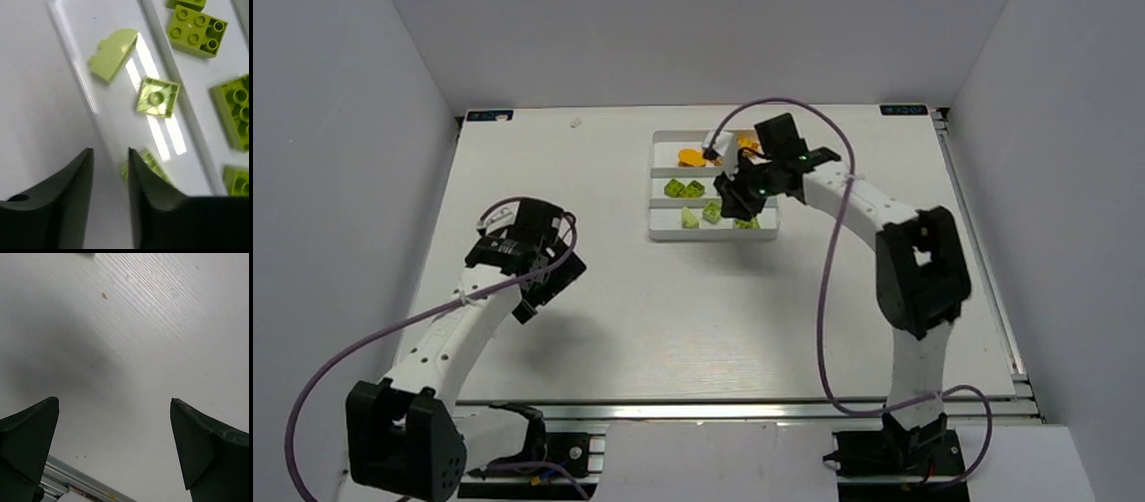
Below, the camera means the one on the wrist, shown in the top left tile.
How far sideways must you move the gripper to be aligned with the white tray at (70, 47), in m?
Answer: 0.042 meters to the left
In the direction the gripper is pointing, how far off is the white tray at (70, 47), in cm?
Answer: 12.3 centimeters
